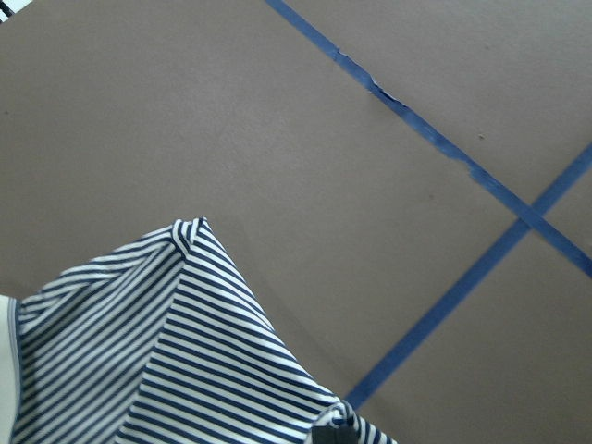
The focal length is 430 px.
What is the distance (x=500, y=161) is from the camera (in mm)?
285

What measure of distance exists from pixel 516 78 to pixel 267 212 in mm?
200

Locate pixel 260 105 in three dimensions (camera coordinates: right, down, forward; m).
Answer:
(-0.027, -0.084, 0.314)

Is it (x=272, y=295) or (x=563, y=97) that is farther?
(x=563, y=97)

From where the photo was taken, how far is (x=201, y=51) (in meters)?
0.334

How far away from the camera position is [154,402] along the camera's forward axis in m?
0.248

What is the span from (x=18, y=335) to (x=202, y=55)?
0.233 metres

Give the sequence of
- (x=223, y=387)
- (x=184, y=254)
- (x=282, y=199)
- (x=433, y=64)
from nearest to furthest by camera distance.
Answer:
(x=223, y=387)
(x=184, y=254)
(x=282, y=199)
(x=433, y=64)

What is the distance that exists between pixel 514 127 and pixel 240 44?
21.0 cm

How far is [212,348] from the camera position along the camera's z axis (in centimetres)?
25.4

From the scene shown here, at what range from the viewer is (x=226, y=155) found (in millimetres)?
305

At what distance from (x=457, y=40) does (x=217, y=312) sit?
258 mm

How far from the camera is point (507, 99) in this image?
0.298 meters

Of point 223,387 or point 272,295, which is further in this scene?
point 272,295

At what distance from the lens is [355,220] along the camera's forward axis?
0.925 feet

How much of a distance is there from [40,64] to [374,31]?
0.267 m

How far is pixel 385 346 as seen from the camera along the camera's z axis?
257 millimetres

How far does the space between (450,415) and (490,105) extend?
0.204m

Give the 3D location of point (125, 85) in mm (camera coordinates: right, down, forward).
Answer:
(-133, -105, 331)

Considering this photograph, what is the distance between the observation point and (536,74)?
0.302m

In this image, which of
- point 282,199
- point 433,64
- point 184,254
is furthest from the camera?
point 433,64

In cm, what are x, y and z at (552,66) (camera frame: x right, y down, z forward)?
(18.2, -11.0, 30.3)
